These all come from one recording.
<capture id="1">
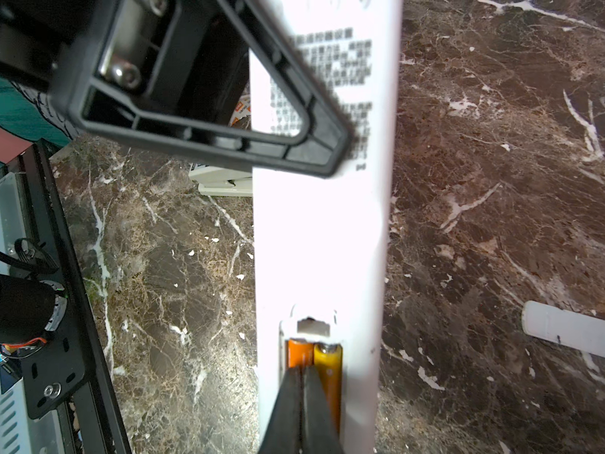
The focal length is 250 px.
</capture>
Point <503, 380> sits seven inches from the camera.
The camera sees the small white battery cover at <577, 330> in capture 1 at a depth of seven inches.
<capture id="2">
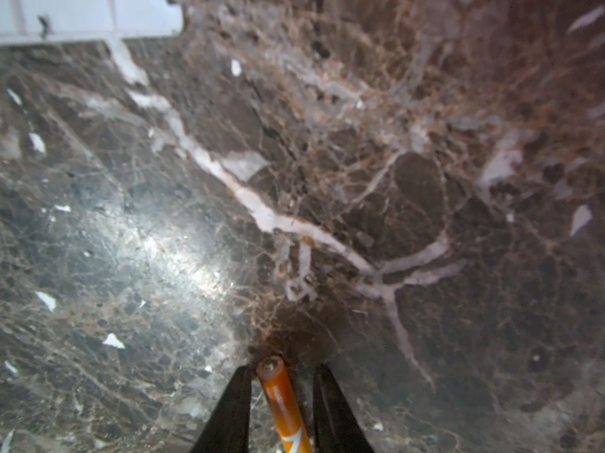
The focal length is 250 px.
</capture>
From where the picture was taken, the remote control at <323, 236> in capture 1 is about three inches away.
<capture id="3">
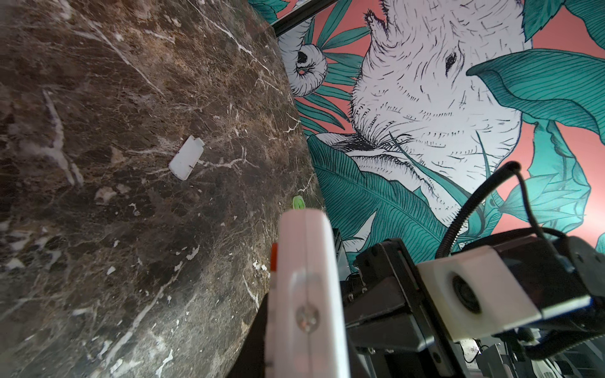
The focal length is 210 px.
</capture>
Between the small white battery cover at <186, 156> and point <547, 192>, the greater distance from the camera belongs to point <547, 192>.
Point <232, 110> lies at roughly fifteen inches from the camera.
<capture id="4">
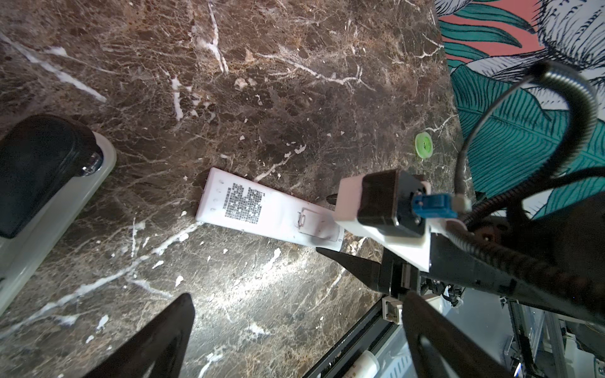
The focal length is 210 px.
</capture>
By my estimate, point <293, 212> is ten inches from the camera.
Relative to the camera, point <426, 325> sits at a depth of three inches.
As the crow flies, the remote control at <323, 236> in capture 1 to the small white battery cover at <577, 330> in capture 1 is nine inches.
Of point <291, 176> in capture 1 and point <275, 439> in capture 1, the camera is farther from point <291, 176> in capture 1.
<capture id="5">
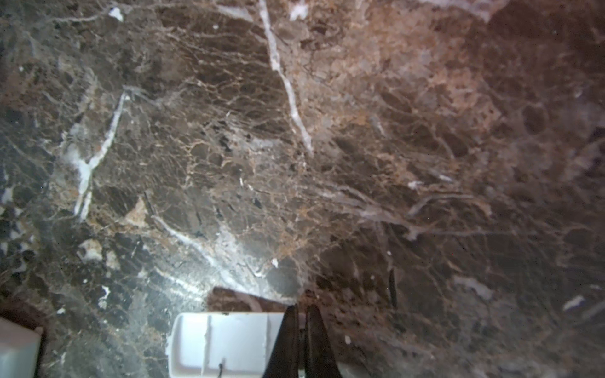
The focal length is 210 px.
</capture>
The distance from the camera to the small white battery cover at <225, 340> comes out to four inches.
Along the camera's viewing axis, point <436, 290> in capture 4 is seventeen inches out.
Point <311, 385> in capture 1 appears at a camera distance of three inches.
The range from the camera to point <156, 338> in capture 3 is eight inches.
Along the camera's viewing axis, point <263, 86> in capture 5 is four inches out.
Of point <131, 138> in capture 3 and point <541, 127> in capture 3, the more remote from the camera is point <541, 127> in capture 3.
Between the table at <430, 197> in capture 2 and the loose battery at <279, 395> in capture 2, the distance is three inches.
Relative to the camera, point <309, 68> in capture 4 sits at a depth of twelve inches.
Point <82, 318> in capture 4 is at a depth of six inches.
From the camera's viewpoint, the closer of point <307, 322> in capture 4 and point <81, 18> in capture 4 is point <81, 18> in capture 4.
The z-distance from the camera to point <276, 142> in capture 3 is twenty inches.
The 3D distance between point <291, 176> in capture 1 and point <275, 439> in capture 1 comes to three inches.
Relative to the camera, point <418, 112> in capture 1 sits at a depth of twelve inches.
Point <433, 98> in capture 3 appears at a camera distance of twenty-six inches.
